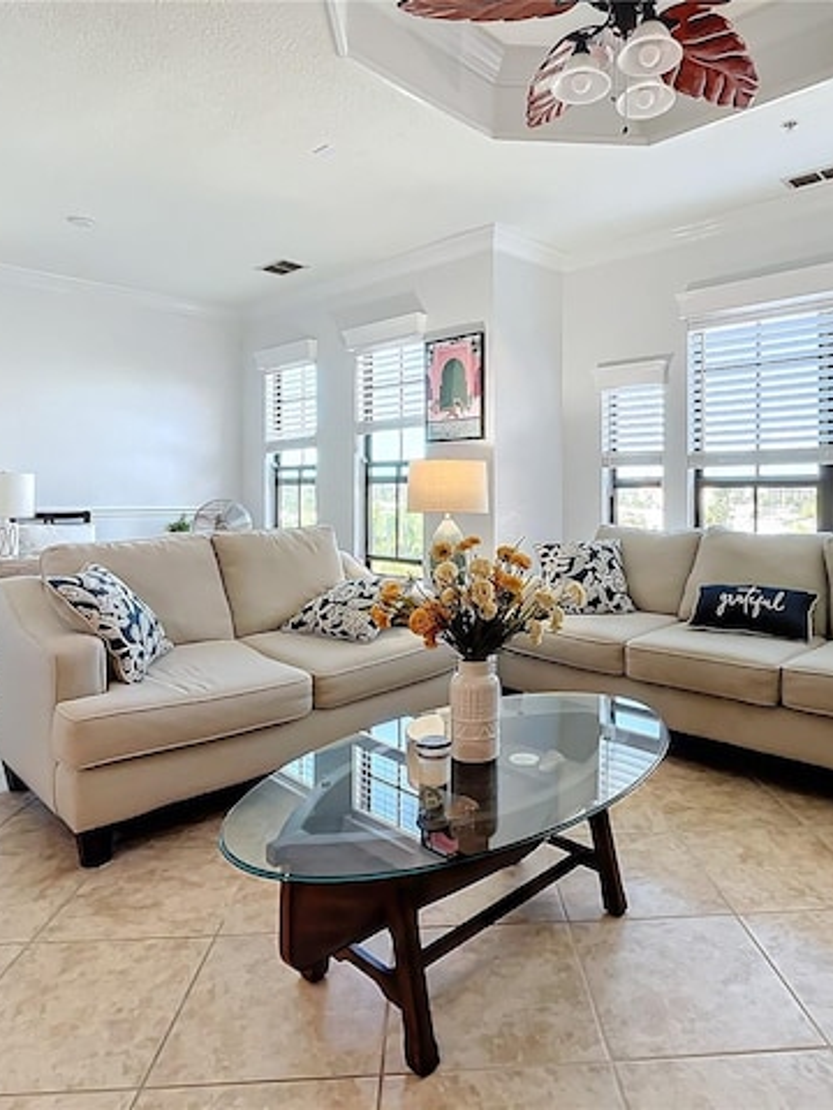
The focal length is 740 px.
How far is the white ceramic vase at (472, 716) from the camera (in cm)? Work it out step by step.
Edge pixels: (475, 661), (475, 764)
Real span ≈ 27.5 cm
Span in pixels = 764 − 661 = 103 px
Depth = focal length × real span ÷ span in pixels = 740 × 27.5 ÷ 103 = 197.6 cm
